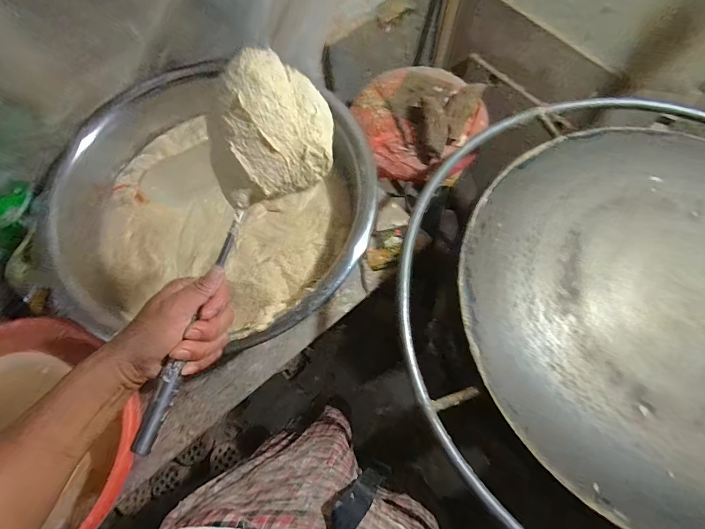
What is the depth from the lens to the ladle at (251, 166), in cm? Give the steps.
Edge pixels: (241, 51), (148, 453)
Actual size across the view: about 38.7 cm
Size in pixels = sqrt((241 - 148)^2 + (453 - 51)^2) = 413 px
Focal length: about 370 px
Depth = focal length * actual size / size in pixels = 370 * 38.7 / 413 = 34.7 cm
